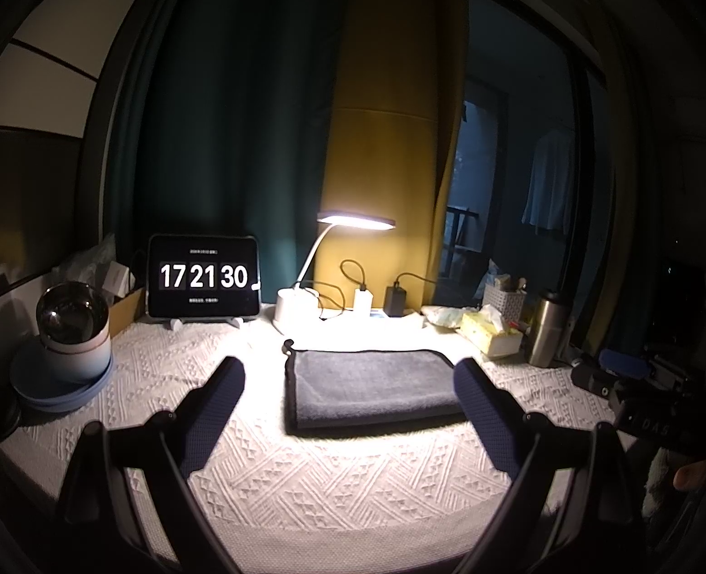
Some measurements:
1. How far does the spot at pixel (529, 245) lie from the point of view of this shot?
around 1870 mm
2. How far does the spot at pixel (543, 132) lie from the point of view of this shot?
around 1510 mm
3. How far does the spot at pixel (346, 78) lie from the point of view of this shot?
around 505 mm
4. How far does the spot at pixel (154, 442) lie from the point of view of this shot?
around 55 mm
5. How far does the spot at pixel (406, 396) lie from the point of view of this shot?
around 380 mm
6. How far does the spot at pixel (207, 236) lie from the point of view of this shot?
around 545 mm
